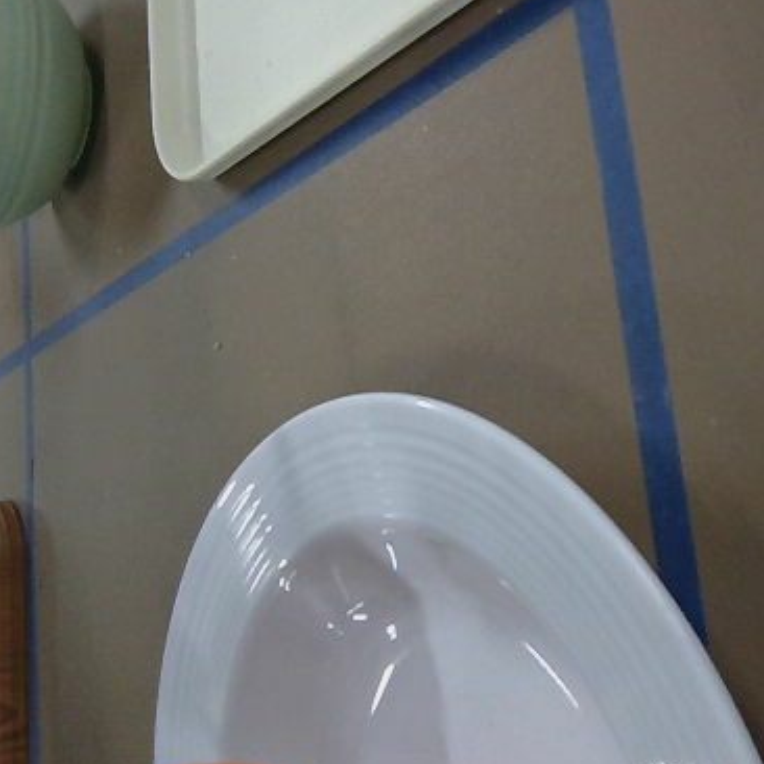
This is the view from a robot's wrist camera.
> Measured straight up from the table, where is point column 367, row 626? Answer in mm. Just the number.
15
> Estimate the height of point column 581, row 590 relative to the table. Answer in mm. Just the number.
33
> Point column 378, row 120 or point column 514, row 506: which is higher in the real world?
point column 514, row 506
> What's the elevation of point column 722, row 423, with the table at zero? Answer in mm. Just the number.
0
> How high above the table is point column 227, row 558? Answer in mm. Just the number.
34
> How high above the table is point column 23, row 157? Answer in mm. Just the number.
36
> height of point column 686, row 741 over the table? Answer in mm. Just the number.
30
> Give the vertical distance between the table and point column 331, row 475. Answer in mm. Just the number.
33
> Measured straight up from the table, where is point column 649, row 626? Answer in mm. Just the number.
33
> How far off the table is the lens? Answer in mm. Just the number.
169
